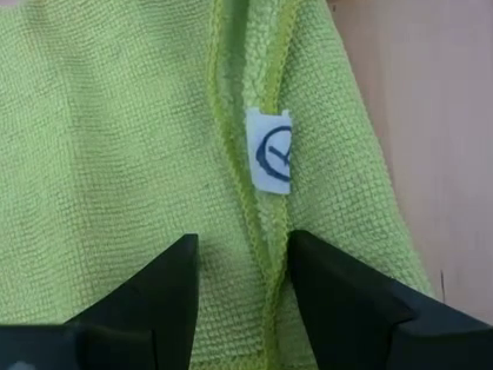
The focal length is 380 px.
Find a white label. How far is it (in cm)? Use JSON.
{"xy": [272, 153], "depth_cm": 10.2}
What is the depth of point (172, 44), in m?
0.13
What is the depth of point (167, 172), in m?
0.12
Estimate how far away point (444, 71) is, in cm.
11.1
